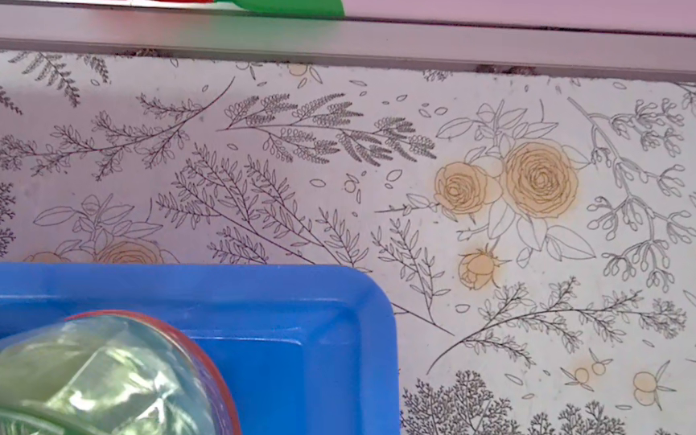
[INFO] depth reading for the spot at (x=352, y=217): 0.283 meters
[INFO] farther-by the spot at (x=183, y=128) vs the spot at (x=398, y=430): 0.112 meters
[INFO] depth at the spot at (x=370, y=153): 0.294 meters
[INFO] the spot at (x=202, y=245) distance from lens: 0.262 meters
